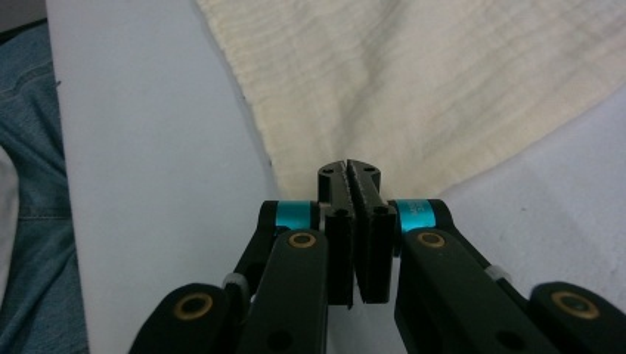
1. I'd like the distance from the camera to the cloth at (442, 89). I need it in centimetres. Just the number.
12.7
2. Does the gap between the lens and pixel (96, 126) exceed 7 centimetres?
yes
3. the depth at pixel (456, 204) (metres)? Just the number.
0.107
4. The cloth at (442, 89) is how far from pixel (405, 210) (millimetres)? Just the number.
71
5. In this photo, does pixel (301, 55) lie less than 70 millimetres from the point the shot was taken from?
no
